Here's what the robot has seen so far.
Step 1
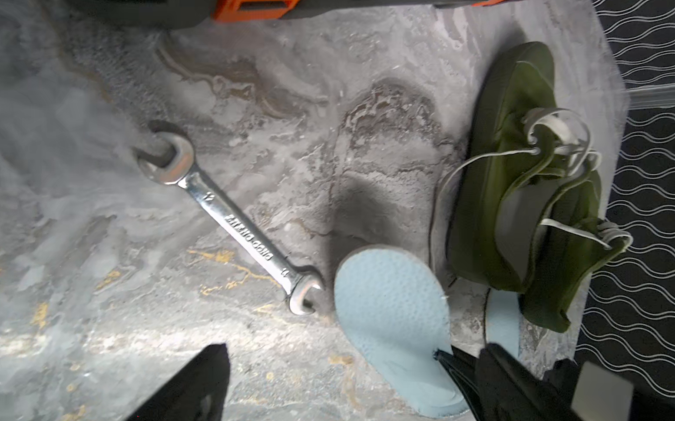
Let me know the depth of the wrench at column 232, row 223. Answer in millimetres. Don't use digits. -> One hundred eighty-four millimetres.
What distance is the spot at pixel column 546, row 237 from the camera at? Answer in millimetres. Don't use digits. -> Four hundred sixty-one millimetres.
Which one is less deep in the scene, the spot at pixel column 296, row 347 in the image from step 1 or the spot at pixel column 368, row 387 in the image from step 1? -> The spot at pixel column 296, row 347 in the image from step 1.
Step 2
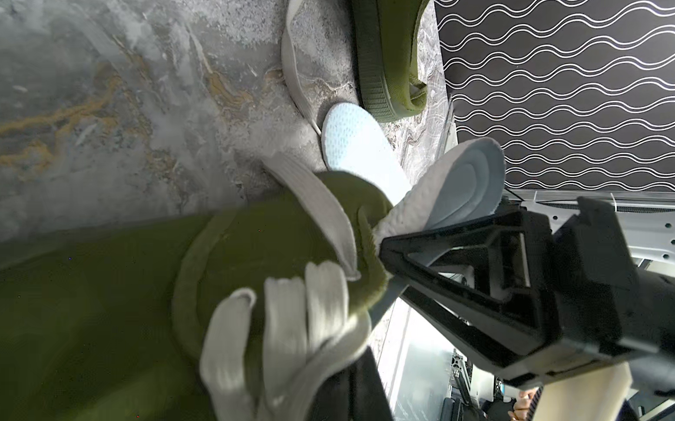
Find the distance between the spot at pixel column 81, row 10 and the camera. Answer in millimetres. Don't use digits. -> One hundred eight millimetres.
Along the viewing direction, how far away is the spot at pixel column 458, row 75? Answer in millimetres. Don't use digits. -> Six hundred ten millimetres.
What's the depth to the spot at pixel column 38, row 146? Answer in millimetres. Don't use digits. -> One hundred three millimetres.
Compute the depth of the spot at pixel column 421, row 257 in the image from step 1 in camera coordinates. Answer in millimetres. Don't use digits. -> Two hundred ninety-six millimetres.
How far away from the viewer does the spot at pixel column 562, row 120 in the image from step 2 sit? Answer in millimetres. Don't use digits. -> Five hundred eighty millimetres.
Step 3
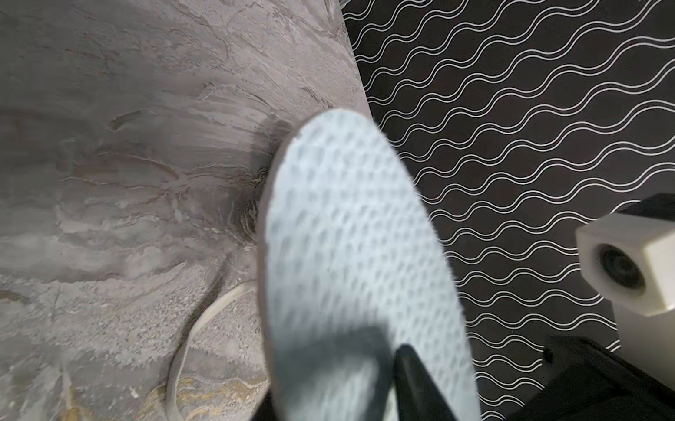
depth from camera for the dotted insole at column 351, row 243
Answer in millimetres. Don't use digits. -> Eighty-eight millimetres.
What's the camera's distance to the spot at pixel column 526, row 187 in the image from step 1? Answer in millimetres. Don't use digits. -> Three hundred ten millimetres.
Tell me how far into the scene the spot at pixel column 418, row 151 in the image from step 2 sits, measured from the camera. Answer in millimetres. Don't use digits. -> Four hundred thirty-nine millimetres.
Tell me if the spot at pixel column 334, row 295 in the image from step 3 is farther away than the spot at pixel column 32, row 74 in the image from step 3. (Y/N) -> N.
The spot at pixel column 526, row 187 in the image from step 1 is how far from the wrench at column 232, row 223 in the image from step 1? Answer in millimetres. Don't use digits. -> Three hundred three millimetres.
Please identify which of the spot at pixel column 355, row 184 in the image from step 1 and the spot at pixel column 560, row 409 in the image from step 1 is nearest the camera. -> The spot at pixel column 560, row 409 in the image from step 1.
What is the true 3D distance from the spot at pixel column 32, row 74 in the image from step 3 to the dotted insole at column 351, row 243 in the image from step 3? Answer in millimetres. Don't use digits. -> Two hundred thirteen millimetres.
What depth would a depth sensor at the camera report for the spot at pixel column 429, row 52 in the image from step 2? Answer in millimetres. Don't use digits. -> Four hundred sixty-four millimetres.
